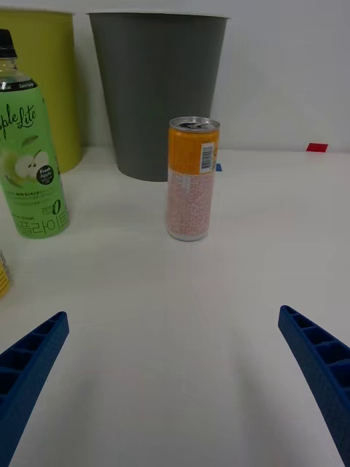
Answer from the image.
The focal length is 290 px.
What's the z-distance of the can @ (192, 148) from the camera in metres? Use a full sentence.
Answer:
From where the picture was taken, the can @ (192, 148) is about 0.279 m away.
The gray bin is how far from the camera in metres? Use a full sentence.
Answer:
From the viewpoint of this photo, the gray bin is 0.375 m away.
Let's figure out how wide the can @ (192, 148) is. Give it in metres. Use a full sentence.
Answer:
The estimated width of the can @ (192, 148) is 0.048 m.
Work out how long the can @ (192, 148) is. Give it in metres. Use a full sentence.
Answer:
Based on the photo, the length of the can @ (192, 148) is estimated at 0.138 m.
